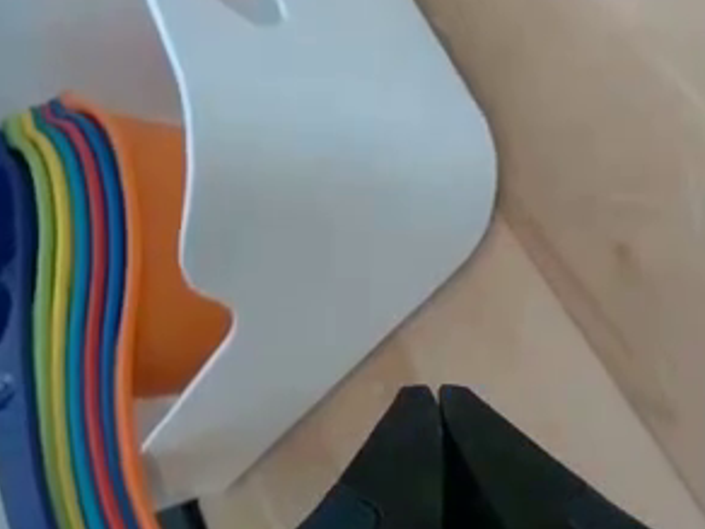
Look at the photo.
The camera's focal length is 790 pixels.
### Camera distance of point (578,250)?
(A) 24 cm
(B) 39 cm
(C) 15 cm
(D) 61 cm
(C)

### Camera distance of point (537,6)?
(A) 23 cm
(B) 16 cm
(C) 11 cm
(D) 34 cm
(B)

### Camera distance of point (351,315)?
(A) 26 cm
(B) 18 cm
(B)

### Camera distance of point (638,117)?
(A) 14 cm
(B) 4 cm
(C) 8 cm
(A)

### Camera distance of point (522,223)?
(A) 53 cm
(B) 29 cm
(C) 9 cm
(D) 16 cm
(D)

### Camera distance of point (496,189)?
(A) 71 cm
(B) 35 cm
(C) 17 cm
(C)

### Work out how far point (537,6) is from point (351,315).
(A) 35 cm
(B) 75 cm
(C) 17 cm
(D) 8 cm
(D)

